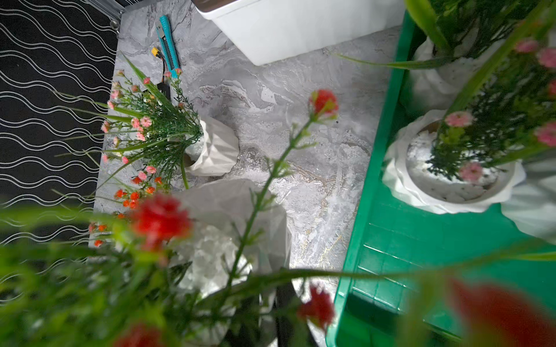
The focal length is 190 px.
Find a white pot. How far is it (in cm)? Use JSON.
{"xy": [217, 160], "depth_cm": 29.7}
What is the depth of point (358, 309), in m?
0.253
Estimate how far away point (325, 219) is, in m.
0.279
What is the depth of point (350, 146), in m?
0.273
